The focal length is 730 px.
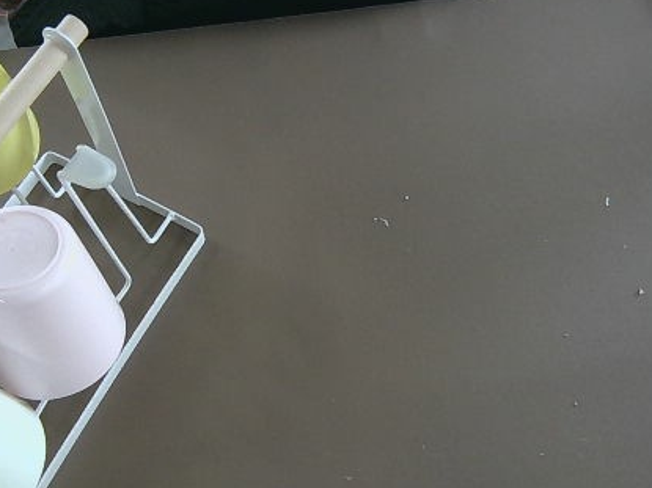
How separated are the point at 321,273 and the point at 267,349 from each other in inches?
2.55

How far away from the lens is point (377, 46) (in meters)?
0.58

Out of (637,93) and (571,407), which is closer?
(571,407)

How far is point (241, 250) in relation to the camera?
50.6 cm

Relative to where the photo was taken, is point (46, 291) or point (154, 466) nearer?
point (46, 291)

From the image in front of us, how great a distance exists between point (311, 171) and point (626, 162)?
23.5 cm

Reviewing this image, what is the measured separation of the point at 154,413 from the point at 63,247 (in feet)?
0.54

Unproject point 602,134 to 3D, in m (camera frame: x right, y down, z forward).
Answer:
(0.209, -0.083, 0.564)

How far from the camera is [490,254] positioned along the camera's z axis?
51.7cm

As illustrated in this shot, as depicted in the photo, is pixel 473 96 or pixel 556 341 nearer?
pixel 556 341

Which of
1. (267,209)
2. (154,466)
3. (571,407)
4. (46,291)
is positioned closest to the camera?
(46,291)

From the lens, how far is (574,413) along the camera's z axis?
18.72 inches

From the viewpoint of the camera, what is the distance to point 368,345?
0.48 m

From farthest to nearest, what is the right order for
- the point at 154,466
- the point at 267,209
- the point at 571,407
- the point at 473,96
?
the point at 473,96 > the point at 267,209 > the point at 571,407 > the point at 154,466

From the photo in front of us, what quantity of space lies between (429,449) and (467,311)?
0.319ft

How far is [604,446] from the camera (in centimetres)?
46.8

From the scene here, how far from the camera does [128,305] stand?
1.585 feet

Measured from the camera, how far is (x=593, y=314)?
1.654 feet

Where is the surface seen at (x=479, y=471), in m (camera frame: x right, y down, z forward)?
(0.096, 0.142, 0.456)

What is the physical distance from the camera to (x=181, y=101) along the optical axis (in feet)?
1.81

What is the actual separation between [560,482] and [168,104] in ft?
1.24

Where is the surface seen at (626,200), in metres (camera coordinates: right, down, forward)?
(0.219, -0.032, 0.543)

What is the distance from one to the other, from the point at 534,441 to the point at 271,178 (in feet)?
0.83
